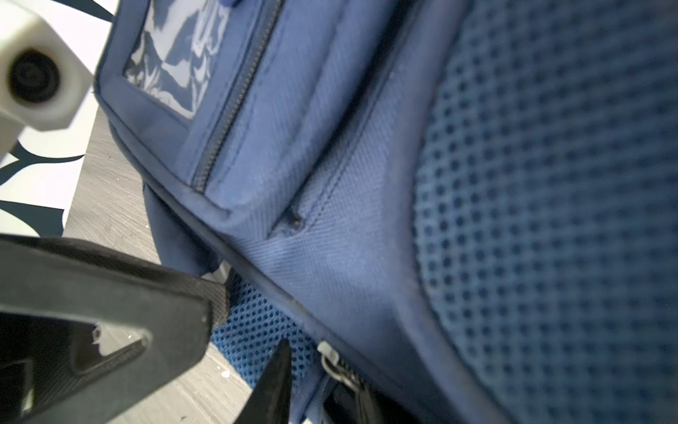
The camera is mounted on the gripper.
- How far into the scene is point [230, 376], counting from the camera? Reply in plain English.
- In this image, the depth of point [230, 376] is roughly 16.4 cm.
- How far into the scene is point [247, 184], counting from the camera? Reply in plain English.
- In this image, the depth of point [247, 184] is roughly 6.9 cm.
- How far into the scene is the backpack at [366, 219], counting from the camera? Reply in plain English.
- In this image, the depth of the backpack at [366, 219] is roughly 5.7 cm.
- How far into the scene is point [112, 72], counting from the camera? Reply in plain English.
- In this image, the depth of point [112, 72] is roughly 14.6 cm.
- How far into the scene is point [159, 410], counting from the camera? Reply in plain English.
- In this image, the depth of point [159, 410] is roughly 19.5 cm.
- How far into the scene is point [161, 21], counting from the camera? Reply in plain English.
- In this image, the depth of point [161, 21] is roughly 12.5 cm.
